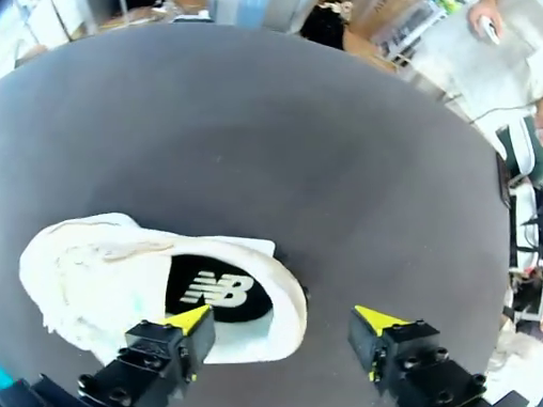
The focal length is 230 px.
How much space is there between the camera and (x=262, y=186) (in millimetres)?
233

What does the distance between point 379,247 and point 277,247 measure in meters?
0.13

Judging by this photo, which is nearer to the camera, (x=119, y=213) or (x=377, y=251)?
(x=119, y=213)

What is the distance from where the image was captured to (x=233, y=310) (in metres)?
0.18

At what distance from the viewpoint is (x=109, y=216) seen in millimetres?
191

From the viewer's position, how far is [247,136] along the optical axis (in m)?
0.24

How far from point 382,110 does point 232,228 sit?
27.3cm

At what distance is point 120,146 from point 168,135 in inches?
2.35

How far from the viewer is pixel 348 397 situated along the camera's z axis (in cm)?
20.8

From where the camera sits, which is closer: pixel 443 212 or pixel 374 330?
pixel 374 330

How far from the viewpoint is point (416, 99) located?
0.32 metres

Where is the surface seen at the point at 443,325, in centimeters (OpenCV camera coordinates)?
(28.9, 20.0, 25.7)

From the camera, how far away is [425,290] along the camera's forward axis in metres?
0.26

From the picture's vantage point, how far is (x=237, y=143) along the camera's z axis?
23.6cm

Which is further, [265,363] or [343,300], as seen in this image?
[343,300]

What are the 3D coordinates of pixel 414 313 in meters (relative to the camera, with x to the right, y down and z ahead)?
(0.204, 0.154, 0.248)

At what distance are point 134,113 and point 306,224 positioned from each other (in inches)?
9.40
